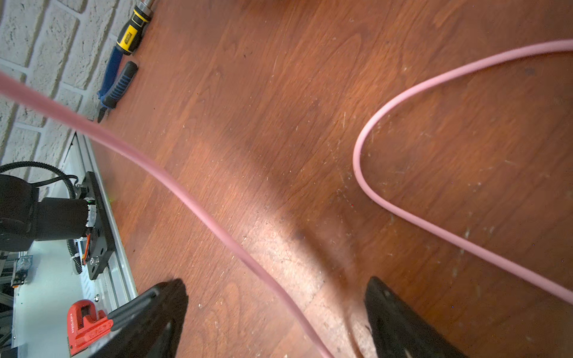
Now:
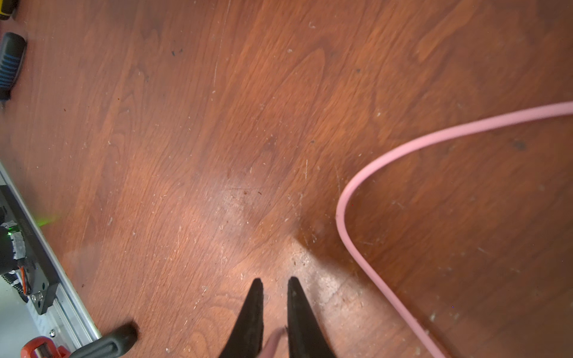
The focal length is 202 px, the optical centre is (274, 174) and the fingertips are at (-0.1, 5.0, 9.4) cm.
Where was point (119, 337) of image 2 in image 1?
[160, 287]
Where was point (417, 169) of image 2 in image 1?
[440, 104]
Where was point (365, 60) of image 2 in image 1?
[393, 34]
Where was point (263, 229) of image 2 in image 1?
[303, 175]
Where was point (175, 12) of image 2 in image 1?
[250, 30]
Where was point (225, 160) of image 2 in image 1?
[276, 124]
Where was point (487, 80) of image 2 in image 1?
[493, 29]
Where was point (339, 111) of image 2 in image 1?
[373, 72]
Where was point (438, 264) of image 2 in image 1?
[467, 181]
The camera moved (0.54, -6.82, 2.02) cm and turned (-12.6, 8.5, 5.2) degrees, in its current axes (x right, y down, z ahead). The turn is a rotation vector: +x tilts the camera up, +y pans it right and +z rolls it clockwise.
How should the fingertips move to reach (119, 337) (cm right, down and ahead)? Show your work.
Match in image 1: (160, 287)
Lens distortion: small
With the camera's turn undone = (160, 287) rotated by (12.6, -8.5, -5.2) degrees = (140, 252)
Shift in y = 252 - 337 = -85 px
Pixels from centre = 252 - 174 = 78 px
Depth = (focal length * move down - pixels from centre * move ahead) / shift = (202 * (-6.82) - 78 * 2.02) / (-85) = (-1377.64 - 157.56) / (-85) = -1535.2 / (-85) = 18.1 cm
Right of the camera ≈ -13.9 cm
Down from the camera ≈ 13.8 cm
From the fingertips = (right, down, depth) - fingertips = (-13.9, 13.8, 18.1) - (-0.1, 5.0, 9.4) = (-13.8, 8.8, 8.7) cm
Between the fingers? no
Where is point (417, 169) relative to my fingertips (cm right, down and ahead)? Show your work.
Match in image 1: (440, 104)
Lens distortion: small
With the camera's turn undone = (440, 104) rotated by (12.6, -8.5, -5.2) degrees = (401, 46)
Shift in y = 46 - 169 = -123 px
Pixels from centre = 46 - 174 = -128 px
Depth = (focal length * move down - pixels from centre * move ahead) / shift = (202 * (-6.82) - (-128) * 2.02) / (-123) = (-1377.64 - (-258.56)) / (-123) = -1119.08 / (-123) = 9.1 cm
Right of the camera = (x - centre x) * depth / focal length = (417 - 274) * 9.1 / 202 = 6.4 cm
Down from the camera = (y - centre y) * depth / focal length = (169 - 174) * 9.1 / 202 = -0.2 cm
From the fingertips = (right, down, depth) - fingertips = (6.4, -0.2, 9.1) - (-0.1, 5.0, 9.4) = (6.5, -5.2, -0.3) cm
Between the fingers? no
